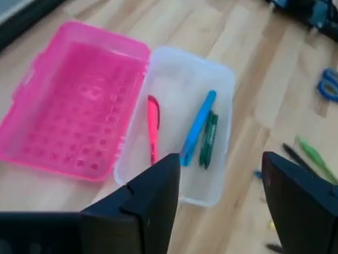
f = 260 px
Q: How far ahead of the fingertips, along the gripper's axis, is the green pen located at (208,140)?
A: 24.8 cm more.
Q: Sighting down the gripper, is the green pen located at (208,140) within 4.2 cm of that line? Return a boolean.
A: False
